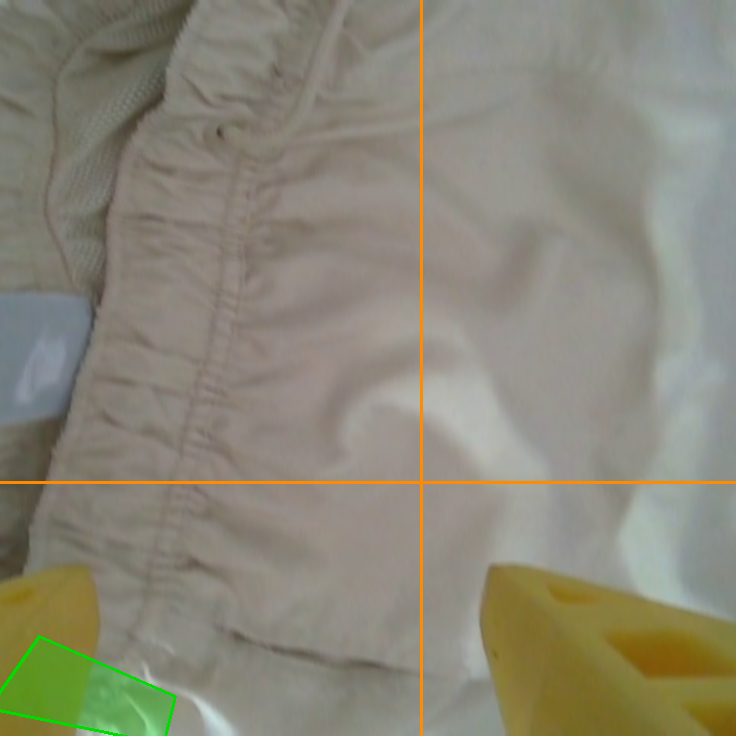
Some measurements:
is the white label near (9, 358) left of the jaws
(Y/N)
Y

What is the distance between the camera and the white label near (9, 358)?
Along the camera's viewing axis, the white label near (9, 358) is 17.3 cm out.

